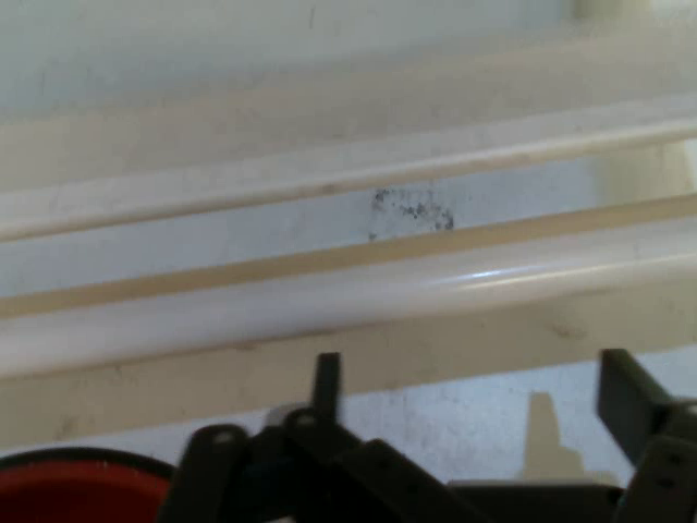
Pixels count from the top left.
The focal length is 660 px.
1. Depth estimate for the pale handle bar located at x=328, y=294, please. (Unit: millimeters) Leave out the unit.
166
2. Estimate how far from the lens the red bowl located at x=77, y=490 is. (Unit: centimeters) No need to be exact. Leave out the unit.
19
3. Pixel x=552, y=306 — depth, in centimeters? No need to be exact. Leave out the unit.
25
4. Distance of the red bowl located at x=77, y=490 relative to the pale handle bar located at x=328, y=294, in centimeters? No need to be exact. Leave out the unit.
9
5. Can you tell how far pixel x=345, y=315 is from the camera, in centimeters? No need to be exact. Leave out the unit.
17
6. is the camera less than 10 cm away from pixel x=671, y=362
No
